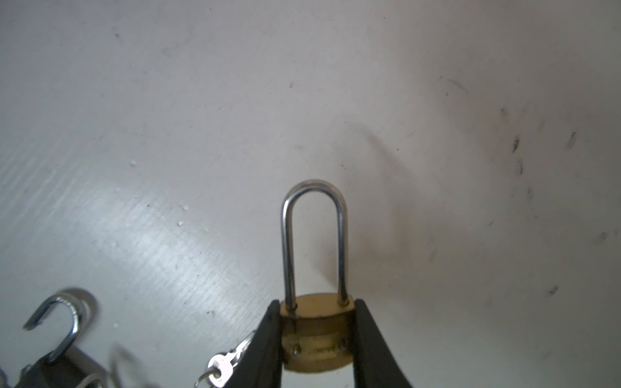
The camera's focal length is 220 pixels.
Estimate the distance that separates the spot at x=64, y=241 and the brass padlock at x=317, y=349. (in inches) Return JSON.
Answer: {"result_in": 5.9}
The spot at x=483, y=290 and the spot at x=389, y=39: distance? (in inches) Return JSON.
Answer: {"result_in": 6.1}
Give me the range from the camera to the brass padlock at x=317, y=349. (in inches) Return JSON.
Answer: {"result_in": 3.1}
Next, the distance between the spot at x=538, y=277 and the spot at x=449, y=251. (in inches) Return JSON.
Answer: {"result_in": 2.5}
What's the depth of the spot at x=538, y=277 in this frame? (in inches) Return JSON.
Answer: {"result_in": 5.5}
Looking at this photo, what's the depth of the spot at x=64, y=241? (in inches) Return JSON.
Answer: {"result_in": 4.7}
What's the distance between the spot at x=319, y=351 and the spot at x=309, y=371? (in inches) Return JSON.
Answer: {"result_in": 0.3}
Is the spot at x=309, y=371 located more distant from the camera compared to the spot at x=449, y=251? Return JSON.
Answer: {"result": false}
